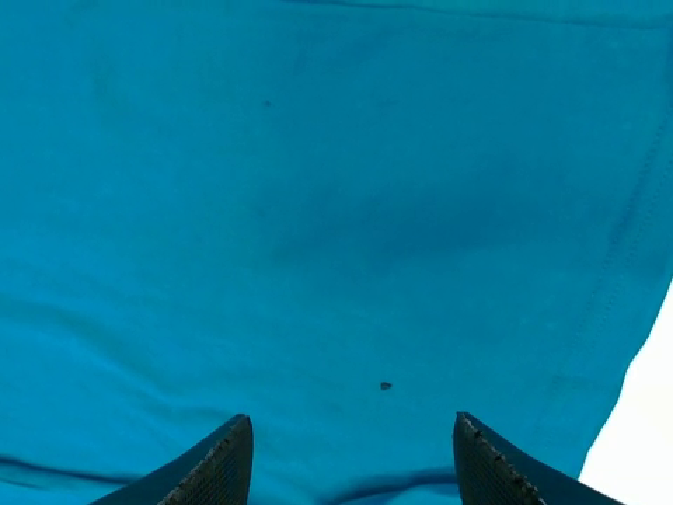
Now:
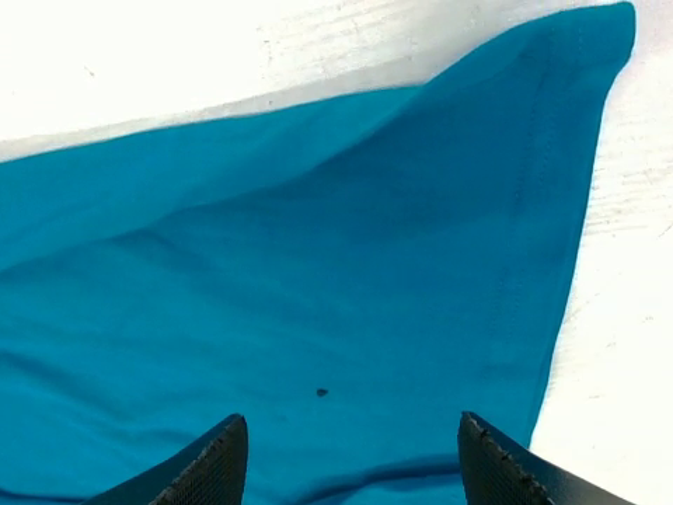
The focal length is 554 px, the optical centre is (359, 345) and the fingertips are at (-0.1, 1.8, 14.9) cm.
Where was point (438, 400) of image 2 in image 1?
[498, 406]
